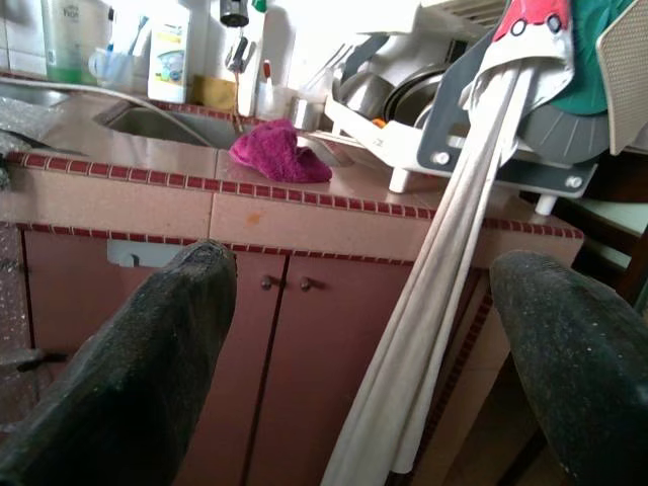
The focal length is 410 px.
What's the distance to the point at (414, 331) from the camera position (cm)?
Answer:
56.0
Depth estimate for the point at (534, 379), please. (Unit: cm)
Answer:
8.1
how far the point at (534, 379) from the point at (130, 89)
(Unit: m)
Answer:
0.967
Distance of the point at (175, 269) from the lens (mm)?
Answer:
78
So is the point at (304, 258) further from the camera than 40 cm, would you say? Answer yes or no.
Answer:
Yes
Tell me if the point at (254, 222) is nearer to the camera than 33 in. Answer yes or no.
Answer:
Yes
